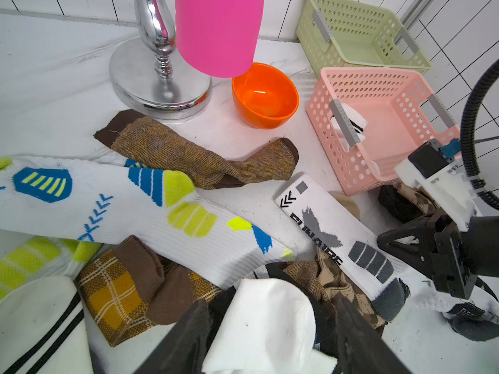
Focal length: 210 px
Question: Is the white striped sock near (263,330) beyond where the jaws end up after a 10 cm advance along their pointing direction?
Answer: no

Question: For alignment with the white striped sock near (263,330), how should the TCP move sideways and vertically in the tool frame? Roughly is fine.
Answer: 0 cm left, 12 cm down

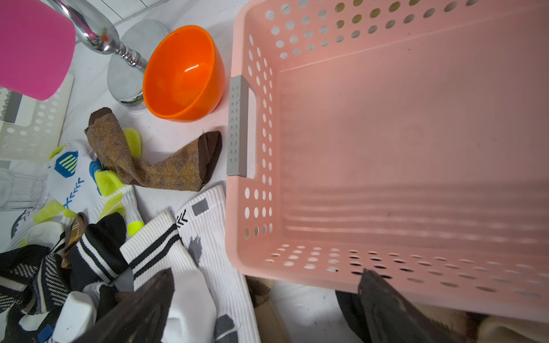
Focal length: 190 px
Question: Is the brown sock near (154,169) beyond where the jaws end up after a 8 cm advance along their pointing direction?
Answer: yes

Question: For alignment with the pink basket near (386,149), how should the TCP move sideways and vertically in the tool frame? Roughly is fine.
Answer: 11 cm right, 2 cm up

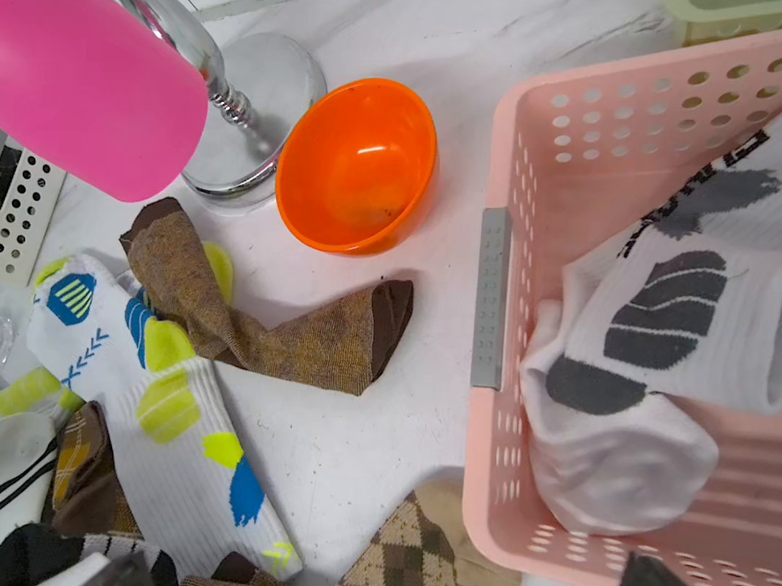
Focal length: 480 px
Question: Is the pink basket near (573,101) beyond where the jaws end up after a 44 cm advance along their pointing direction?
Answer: no

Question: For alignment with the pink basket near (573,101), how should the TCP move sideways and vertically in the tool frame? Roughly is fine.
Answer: 9 cm right, 7 cm up

